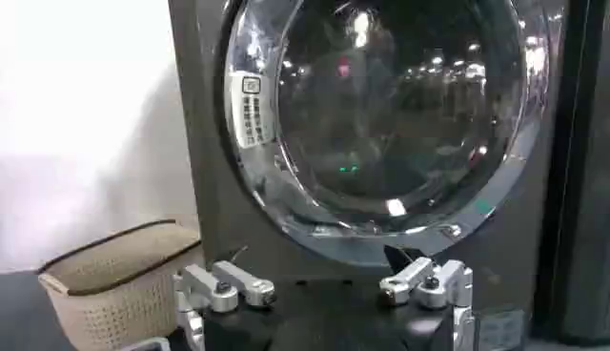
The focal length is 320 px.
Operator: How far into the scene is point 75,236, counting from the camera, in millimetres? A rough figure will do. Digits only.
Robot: 1187
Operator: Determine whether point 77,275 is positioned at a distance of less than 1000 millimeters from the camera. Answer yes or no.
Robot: yes
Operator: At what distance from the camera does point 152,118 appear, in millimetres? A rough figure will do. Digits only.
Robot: 1148
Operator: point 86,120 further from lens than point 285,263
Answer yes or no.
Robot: yes
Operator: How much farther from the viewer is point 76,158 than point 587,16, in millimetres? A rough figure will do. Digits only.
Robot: 542
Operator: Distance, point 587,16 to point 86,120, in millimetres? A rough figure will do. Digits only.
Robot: 1411
